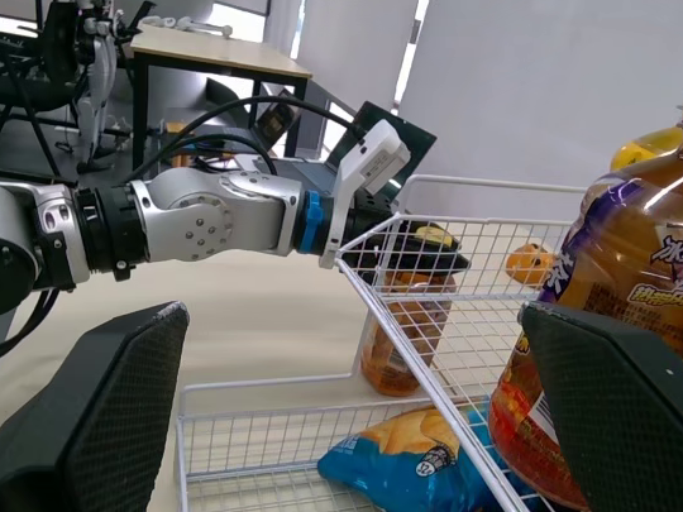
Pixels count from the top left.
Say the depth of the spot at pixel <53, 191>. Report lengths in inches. 12.5 in, roughly.
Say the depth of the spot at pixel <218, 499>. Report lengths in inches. 13.0 in, roughly.
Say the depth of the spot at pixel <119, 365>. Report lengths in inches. 2.7 in, roughly.
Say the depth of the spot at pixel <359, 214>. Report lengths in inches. 15.1 in, roughly.
